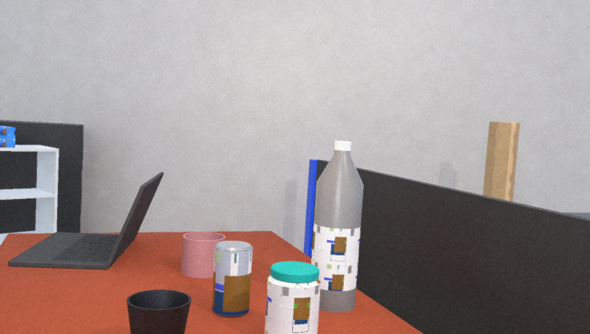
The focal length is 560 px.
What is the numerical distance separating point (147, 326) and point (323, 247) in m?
0.382

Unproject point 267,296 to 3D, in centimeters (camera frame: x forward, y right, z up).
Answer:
(85.4, -4.2, -19.8)

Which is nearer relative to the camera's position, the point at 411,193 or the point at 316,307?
the point at 316,307

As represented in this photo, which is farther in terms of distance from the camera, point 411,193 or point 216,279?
point 411,193

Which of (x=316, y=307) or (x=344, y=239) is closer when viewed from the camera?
(x=316, y=307)

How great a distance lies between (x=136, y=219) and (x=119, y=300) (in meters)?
0.324

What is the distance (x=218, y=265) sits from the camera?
95.5cm

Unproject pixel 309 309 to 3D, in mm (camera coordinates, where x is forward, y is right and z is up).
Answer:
(834, 22, -213)

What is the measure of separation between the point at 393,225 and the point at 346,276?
13.29 inches

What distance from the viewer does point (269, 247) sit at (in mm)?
1506

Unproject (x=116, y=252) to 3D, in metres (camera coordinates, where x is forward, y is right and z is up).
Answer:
(1.215, -0.390, -0.188)

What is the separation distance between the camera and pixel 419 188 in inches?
47.95

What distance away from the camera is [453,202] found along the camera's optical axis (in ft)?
3.619

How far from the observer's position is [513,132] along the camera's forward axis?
2.473 m

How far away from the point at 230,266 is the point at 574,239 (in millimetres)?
541

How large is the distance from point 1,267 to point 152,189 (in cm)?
36.6

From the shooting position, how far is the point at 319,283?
2.785 ft

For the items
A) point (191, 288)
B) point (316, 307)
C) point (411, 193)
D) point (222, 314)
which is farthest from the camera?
point (411, 193)

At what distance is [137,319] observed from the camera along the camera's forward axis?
0.734 metres

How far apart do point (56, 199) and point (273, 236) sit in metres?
1.255

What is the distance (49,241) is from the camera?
1.365 m

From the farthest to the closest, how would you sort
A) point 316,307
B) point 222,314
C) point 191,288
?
point 191,288 > point 222,314 > point 316,307

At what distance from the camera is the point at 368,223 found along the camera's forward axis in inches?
56.52
